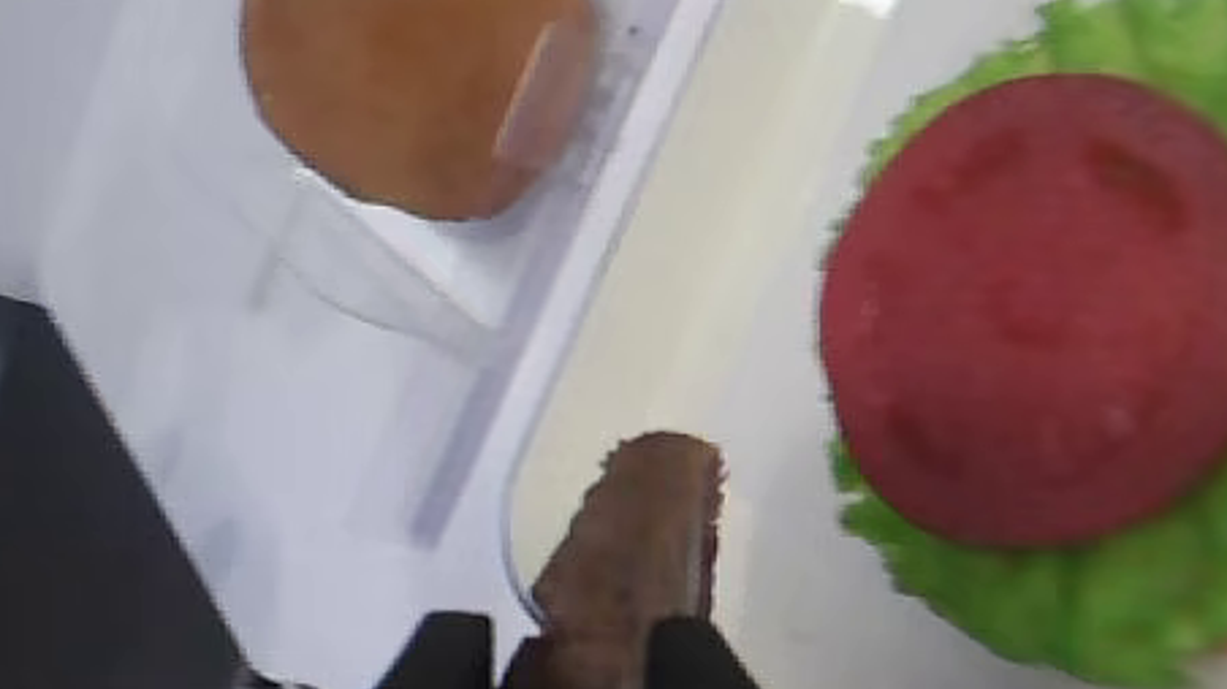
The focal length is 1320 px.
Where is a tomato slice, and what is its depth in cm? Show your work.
Position in the image: (1051, 291)
Endpoints: (1035, 75), (1064, 544)
Size in the image = sqrt((1064 - 1035)**2 + (544 - 75)**2) = 470 px
Real size ~ 8.0 cm
Distance from the camera = focal length * real size / size in the image = 1320 * 8.0 / 470 = 22.5 cm
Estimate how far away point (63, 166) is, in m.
0.75
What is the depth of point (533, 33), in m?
0.36
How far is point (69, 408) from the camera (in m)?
0.69
